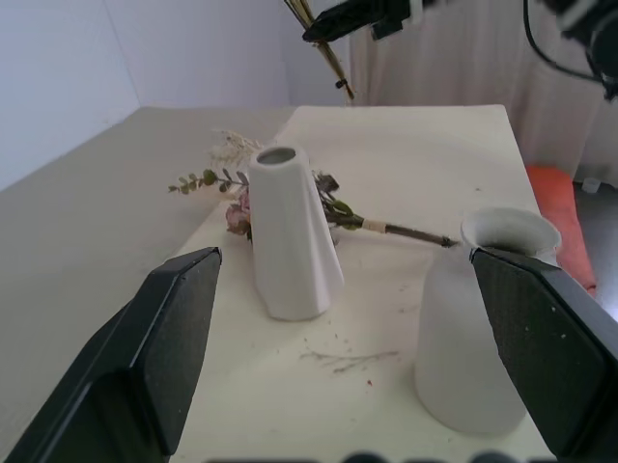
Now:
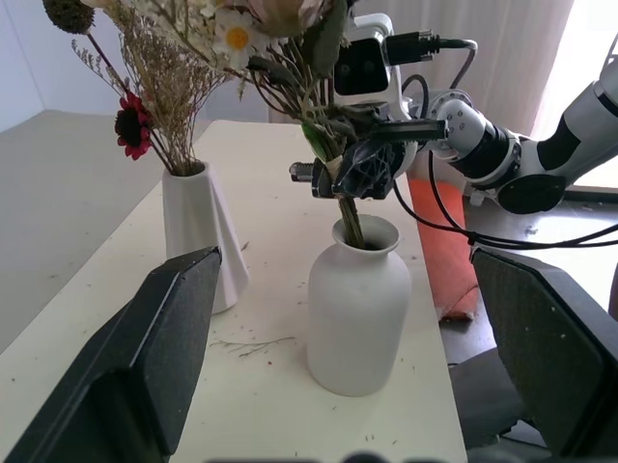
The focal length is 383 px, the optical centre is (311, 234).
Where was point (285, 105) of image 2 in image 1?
moved
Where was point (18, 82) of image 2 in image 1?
[119, 82]
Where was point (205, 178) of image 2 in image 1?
[296, 166]
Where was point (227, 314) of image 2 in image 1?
[319, 321]
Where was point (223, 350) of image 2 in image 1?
[316, 363]
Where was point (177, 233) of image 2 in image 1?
[265, 229]
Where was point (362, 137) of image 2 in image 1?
moved
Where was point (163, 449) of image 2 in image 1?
on the gripper
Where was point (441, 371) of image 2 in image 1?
hidden
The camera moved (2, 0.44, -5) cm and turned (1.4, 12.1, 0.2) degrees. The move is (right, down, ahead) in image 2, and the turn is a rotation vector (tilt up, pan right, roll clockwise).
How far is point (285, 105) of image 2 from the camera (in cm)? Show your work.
Match in image 1: it moved, so can't triangulate
Estimated depth ≈ 20.0 cm
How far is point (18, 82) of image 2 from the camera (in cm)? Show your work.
Match in image 1: (119, 82)
Lens distortion: too large to triangulate
Estimated depth ≈ 78.8 cm
